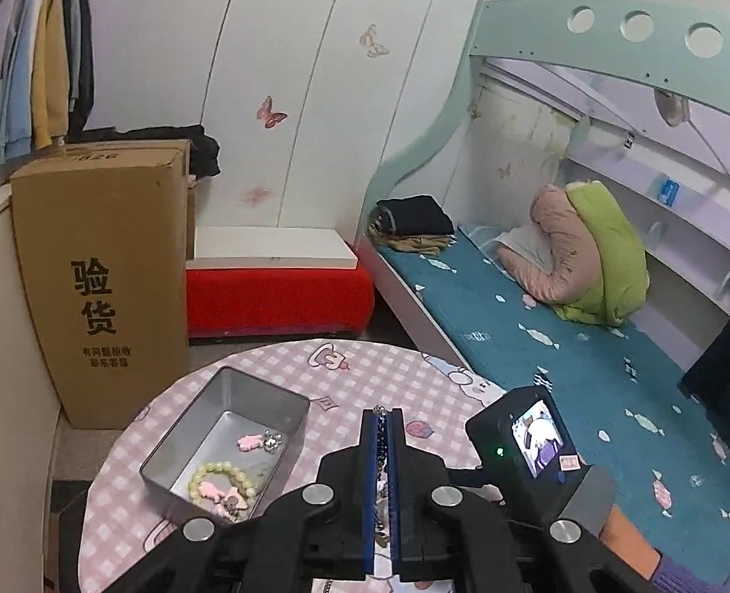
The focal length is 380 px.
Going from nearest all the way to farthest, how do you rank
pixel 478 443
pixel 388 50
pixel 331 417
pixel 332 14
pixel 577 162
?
1. pixel 478 443
2. pixel 331 417
3. pixel 332 14
4. pixel 388 50
5. pixel 577 162

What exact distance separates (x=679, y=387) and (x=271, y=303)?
174.6 centimetres

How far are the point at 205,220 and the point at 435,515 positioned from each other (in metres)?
1.66

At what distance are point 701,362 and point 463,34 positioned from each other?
5.738 feet

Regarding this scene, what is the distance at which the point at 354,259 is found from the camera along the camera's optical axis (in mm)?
1526

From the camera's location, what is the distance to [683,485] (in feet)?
2.34

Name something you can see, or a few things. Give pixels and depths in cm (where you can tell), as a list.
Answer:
- grey tin (234,406): 37.4 cm
- pearl bracelet (222,483)
- thin chain (383,467)

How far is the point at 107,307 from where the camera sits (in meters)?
0.82

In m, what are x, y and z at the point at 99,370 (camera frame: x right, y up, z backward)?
(-0.771, -0.194, -0.892)

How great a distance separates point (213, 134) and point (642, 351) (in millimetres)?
2062

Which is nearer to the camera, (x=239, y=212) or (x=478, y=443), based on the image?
(x=478, y=443)

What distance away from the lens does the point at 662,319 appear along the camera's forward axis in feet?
4.80

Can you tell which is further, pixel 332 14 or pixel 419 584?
pixel 332 14

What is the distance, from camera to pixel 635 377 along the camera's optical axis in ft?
3.85

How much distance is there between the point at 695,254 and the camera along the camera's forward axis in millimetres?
1261

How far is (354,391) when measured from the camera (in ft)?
1.48

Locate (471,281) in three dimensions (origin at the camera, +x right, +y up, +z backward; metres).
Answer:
(0.436, 0.063, -1.528)

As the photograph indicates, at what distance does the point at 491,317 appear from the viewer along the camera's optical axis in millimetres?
1315
